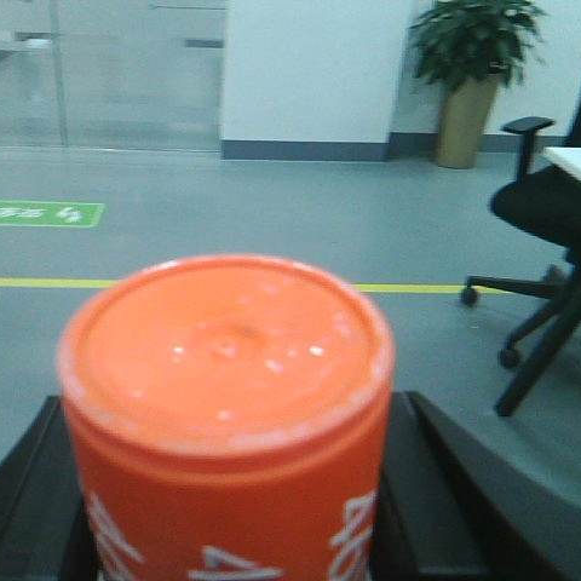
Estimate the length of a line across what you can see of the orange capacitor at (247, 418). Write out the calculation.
Real span ≈ 4.1 cm
Opposite edges: (65, 418), (387, 418)
Span in the image = 387 - 65 = 322 px
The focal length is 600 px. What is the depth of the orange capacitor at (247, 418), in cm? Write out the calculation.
Distance from the camera = focal length × real span / span in the image = 600 × 4.1 / 322 = 7.6 cm
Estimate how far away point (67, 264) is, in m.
2.281
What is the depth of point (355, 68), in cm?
322.6
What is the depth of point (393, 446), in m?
0.093
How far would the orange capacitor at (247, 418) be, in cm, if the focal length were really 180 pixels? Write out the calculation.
Distance from the camera = focal length × real span / span in the image = 180 × 4.1 / 322 = 2.3 cm
